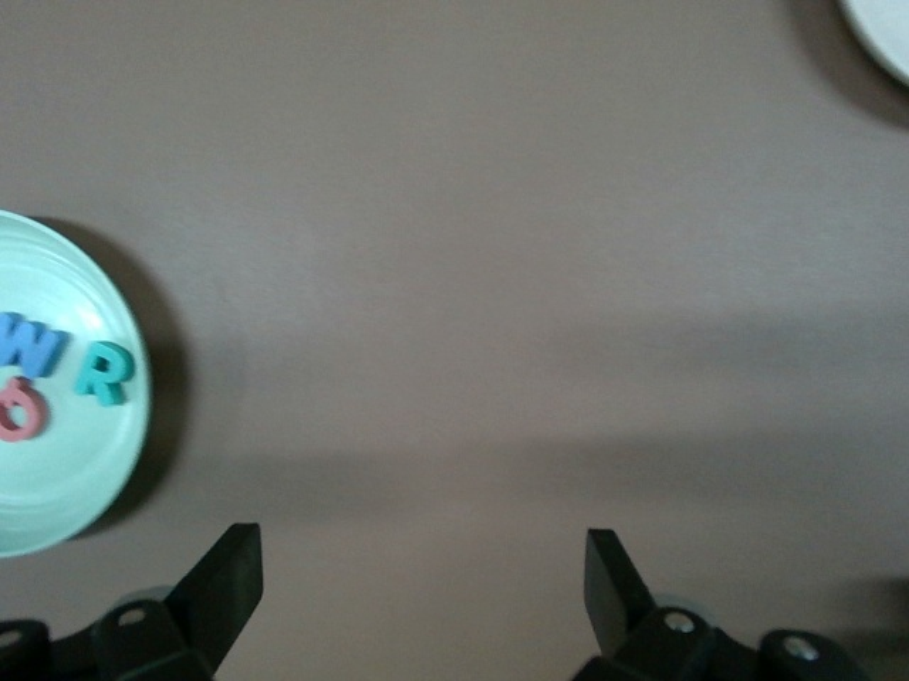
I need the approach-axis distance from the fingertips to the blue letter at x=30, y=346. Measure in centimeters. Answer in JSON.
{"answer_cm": 15.8}
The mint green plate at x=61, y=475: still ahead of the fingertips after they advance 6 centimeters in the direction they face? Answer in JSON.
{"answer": true}
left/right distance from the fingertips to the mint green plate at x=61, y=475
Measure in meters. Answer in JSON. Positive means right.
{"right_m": -0.228}
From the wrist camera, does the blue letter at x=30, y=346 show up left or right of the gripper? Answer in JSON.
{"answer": "left"}
